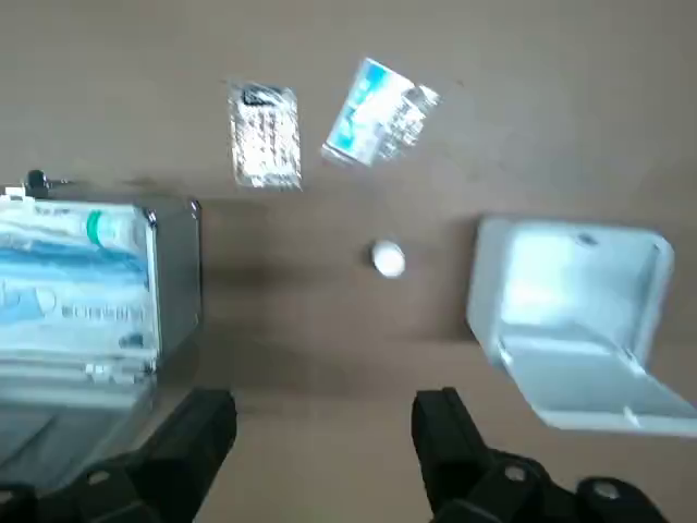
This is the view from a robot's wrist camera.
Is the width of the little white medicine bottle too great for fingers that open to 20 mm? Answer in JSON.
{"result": true}
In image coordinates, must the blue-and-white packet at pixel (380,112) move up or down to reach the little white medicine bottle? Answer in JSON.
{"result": "down"}
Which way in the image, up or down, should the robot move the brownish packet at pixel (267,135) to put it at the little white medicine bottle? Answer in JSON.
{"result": "down"}
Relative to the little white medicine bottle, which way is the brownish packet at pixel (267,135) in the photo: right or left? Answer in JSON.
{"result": "left"}
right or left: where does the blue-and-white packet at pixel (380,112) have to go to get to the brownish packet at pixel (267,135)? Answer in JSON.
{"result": "left"}
